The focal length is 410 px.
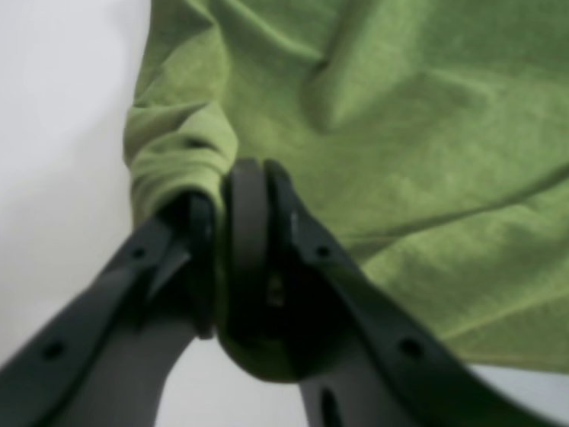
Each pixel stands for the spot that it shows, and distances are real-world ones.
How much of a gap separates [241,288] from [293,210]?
0.073ft

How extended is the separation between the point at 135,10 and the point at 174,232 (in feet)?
0.64

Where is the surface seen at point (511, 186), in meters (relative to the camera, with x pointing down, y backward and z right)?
(-0.012, -0.188, 0.095)

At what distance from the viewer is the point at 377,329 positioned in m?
0.07

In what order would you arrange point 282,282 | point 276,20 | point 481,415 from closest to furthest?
point 481,415
point 282,282
point 276,20

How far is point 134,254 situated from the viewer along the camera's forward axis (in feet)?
0.28

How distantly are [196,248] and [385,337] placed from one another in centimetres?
4.5

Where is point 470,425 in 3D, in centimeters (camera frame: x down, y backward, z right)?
(2.6, -5.4, 2.3)

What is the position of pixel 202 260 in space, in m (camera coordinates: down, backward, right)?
(0.011, -0.092, -0.019)

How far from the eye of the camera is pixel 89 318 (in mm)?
65

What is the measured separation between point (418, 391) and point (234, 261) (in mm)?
50

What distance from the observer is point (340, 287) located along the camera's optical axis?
0.08 meters

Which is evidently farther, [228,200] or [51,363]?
[228,200]

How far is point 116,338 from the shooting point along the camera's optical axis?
0.216ft

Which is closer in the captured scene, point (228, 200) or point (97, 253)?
point (228, 200)

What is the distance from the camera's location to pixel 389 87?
193mm

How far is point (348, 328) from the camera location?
73 mm

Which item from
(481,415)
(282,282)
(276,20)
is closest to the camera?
(481,415)

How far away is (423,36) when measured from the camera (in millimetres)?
195

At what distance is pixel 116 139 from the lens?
225mm

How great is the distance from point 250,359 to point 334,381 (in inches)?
1.19

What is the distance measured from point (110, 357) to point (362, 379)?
0.132ft

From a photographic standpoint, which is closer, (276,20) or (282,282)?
(282,282)
